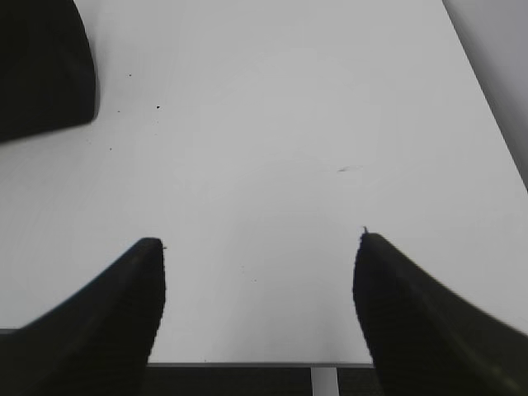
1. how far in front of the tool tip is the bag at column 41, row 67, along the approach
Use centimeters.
~28.9 centimeters.
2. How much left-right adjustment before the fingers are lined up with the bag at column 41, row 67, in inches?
7.7 inches to the left.
